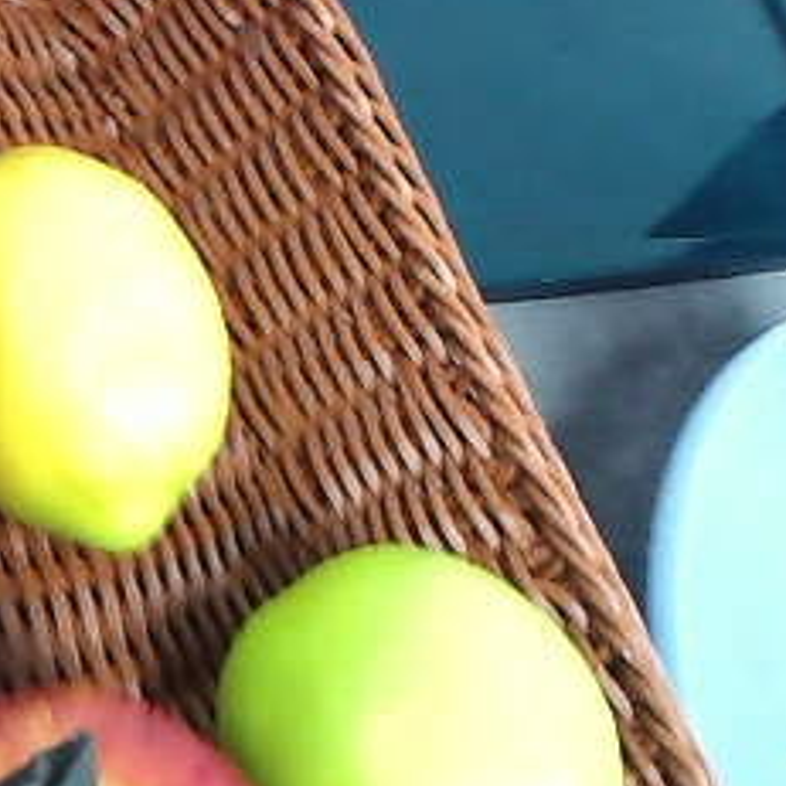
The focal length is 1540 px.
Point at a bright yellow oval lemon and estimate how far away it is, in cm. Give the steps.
Position in the image: (66, 345)
Edge pixels: (71, 151), (71, 539)
Size in pixels = 539 - 151 = 388 px
Real size ≈ 7.3 cm
Depth = focal length × real size / size in pixels = 1540 × 7.3 / 388 = 29.0 cm
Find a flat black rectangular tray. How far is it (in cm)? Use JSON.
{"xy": [586, 62], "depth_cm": 49.8}
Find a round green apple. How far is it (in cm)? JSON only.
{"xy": [433, 780], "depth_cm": 25.5}
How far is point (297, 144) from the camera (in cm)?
34.7
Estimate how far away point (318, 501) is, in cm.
34.4
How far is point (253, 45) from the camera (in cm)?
35.3
